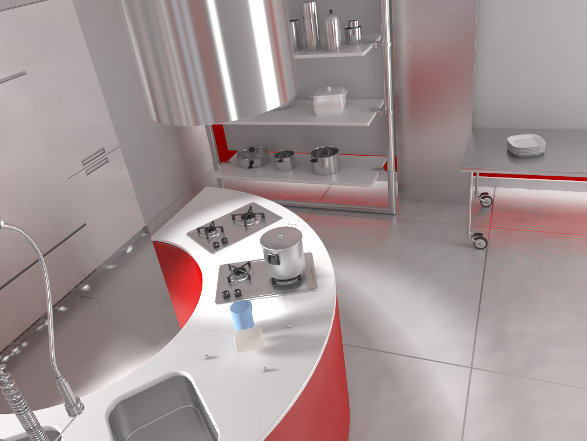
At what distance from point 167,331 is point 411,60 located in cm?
269

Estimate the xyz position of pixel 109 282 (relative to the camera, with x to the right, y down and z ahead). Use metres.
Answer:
(-1.47, 0.49, 4.06)

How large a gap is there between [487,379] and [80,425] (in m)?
2.06

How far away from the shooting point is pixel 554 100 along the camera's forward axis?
3.74m

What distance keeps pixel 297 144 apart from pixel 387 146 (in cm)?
101

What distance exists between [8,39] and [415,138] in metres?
3.02

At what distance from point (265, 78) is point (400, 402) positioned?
183 cm

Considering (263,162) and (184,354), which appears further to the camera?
(263,162)

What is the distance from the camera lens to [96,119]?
13.0 feet

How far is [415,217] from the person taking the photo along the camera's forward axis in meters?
4.27

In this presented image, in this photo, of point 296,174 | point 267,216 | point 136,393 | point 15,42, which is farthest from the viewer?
point 296,174

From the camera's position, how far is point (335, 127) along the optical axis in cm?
451

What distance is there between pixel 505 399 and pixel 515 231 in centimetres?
164

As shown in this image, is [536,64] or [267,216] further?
[536,64]

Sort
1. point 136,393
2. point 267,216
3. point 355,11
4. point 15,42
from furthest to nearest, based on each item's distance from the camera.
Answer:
point 355,11 → point 15,42 → point 267,216 → point 136,393

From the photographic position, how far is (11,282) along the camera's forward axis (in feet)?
11.1

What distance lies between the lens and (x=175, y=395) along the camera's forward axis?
1958 millimetres

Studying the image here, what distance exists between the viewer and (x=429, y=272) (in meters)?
3.62

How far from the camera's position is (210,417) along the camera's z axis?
68.0 inches

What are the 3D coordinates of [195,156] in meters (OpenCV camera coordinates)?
(-1.01, -0.66, 5.25)

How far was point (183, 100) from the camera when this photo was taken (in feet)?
6.17

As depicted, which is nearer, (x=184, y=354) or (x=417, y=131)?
(x=184, y=354)

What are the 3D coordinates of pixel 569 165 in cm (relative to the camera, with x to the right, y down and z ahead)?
(179, -36, 329)
